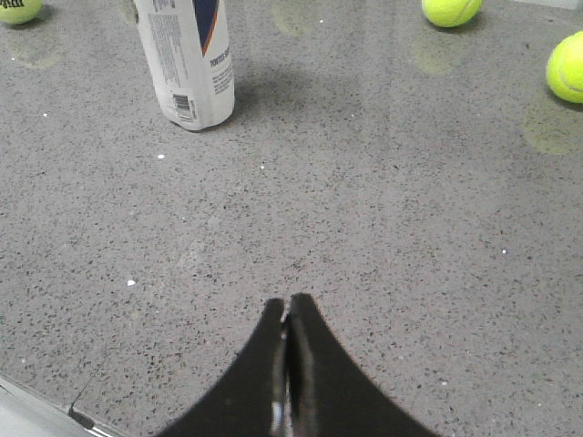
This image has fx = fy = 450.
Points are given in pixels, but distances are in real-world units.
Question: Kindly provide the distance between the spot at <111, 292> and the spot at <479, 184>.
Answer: Estimated: 30.2 cm.

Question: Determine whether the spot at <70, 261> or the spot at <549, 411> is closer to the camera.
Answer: Looks like the spot at <549, 411>.

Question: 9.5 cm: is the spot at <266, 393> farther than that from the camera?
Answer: no

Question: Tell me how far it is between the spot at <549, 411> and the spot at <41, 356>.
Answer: 31.1 cm or so.

